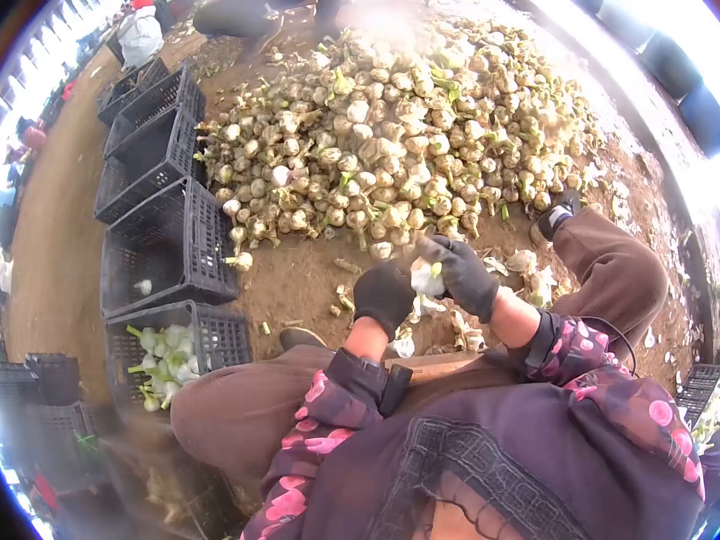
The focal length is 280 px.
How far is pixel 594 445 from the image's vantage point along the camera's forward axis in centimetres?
11.6

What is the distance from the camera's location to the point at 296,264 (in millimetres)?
739

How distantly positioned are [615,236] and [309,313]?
0.73 meters

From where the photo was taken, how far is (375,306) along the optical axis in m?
0.36

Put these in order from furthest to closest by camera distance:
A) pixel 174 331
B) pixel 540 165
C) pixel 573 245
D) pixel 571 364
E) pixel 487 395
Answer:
pixel 174 331 → pixel 540 165 → pixel 573 245 → pixel 571 364 → pixel 487 395

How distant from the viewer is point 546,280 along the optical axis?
631 millimetres

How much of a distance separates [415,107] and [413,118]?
0.150 ft

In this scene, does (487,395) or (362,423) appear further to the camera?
(362,423)

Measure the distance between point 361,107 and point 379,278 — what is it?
18.64 inches

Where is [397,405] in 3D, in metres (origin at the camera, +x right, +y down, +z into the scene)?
(0.048, 0.183, 0.340)

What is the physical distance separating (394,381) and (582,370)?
9.78 inches

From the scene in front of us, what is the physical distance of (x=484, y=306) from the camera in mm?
309

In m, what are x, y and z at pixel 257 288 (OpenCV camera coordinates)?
(-0.289, 0.050, 0.743)

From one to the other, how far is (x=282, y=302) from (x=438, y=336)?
41.8cm

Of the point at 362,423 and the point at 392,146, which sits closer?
the point at 362,423

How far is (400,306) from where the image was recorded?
1.185 ft

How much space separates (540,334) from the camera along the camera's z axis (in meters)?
0.29

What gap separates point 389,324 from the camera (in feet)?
1.15

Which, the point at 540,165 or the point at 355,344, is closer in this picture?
the point at 355,344

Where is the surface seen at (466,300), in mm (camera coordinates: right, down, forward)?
(129, 37, 319)

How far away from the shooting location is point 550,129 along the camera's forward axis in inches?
24.34

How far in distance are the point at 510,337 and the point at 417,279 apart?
0.470ft

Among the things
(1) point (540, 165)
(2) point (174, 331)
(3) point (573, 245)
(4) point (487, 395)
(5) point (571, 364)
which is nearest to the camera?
(4) point (487, 395)
